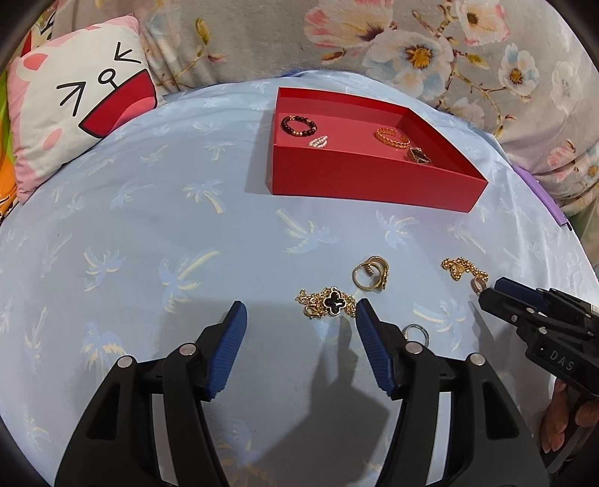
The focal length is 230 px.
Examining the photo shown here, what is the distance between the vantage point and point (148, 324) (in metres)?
0.11

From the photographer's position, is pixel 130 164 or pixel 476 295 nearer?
pixel 476 295

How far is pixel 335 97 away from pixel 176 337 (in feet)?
1.31

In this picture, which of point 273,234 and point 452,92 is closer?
point 273,234

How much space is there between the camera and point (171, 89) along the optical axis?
1.334 ft

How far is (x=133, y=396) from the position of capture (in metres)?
0.04

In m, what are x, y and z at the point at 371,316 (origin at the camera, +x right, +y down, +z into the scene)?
(0.033, 0.034, 0.099)

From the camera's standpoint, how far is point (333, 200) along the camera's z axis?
0.675 ft

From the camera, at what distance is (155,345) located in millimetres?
103

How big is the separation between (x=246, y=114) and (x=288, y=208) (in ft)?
0.79

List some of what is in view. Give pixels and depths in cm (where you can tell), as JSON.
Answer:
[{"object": "gold bangle", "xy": [392, 136]}, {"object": "cat-face cushion", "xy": [75, 101]}, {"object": "silver ring", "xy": [415, 333]}, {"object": "pale blue palm-print bed cover", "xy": [188, 244], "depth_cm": 15.5}, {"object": "floral blanket", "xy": [412, 48]}, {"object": "dark bead bracelet", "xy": [299, 125]}]

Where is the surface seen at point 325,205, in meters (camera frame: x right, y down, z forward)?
(0.022, -0.033, 0.200)

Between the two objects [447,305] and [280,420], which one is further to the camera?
[447,305]

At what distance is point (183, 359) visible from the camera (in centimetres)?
6.6

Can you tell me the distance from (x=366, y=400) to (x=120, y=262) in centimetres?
18.7

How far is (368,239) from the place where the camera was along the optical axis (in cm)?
17.8

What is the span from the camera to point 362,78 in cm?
40.3

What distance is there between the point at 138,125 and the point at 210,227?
1.026 feet
